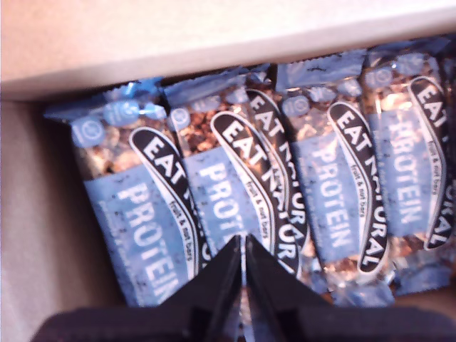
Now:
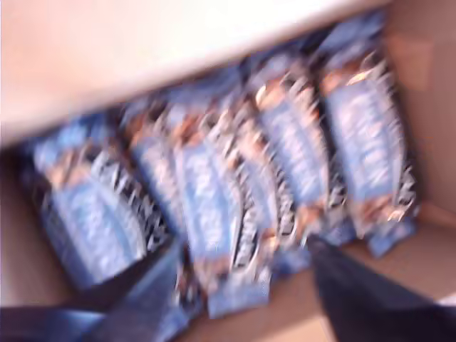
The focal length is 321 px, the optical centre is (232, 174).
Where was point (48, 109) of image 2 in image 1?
[203, 51]
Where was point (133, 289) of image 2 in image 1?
on the gripper
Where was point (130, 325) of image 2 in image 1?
on the gripper
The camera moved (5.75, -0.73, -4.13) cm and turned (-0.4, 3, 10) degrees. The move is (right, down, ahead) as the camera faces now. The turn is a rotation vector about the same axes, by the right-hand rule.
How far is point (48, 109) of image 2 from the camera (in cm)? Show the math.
Same point in image 1: (203, 51)
Lens distortion: small
Corrected for the turn = (203, 51) rotated by (0.4, -3, -10) degrees = (165, 56)
Parallax in x = 165 - 48 = 117 px
Pixels from centre = 165 - 232 = -67 px
Depth = (focal length * move right - pixels from centre * move ahead) / parallax = (321 * 5.75 - (-67) * (-4.13)) / 117 = (1845.75 - 276.71) / 117 = 1569.04 / 117 = 13.4 cm
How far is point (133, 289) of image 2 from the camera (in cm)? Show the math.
Same point in image 1: it moves with the camera, so can't triangulate
Estimated depth: about 8.9 cm
